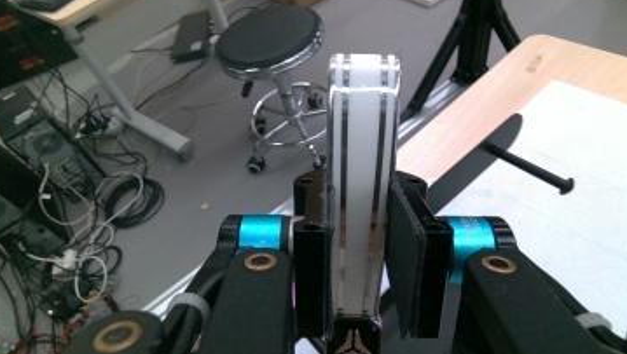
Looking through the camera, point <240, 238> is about 3.3 inches away.
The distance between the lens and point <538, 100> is 18.2 inches.
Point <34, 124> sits 49.3 inches from the camera.
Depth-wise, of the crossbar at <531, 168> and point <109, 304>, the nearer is the crossbar at <531, 168>.
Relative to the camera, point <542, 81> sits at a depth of 20.0 inches.
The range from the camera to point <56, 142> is 51.5 inches.
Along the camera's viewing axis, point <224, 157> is 56.8 inches out.
